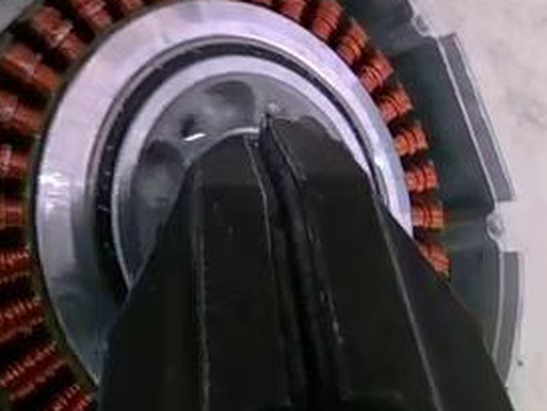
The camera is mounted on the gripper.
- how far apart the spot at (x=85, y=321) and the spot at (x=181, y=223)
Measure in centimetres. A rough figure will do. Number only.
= 3
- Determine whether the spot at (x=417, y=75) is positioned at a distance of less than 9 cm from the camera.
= No.
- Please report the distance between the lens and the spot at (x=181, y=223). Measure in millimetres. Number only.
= 74
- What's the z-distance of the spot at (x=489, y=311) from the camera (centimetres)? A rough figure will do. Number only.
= 13
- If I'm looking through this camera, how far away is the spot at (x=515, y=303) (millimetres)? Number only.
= 138
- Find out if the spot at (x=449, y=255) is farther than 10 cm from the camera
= Yes.
